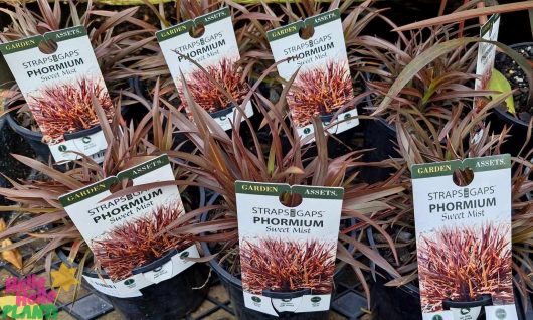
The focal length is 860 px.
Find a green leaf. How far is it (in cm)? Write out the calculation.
Position in the image: (501, 88)
Edges: (493, 69), (514, 112)
Apparent span = sqrt((514 - 493)^2 + (112 - 69)^2) = 48 px
Physical span: about 4.7 cm
Depth = focal length * physical span / apparent span = 860 * 4.7 / 48 = 84.2 cm
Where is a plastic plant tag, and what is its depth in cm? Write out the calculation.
Position in the image: (132, 228)
Edges: (123, 171), (139, 294)
Apparent span = sqrt((139 - 123)^2 + (294 - 171)^2) = 124 px
Physical span: about 10.8 cm
Depth = focal length * physical span / apparent span = 860 * 10.8 / 124 = 74.9 cm
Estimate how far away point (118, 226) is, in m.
0.747
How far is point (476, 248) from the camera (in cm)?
69.3
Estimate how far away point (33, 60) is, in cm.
83.2
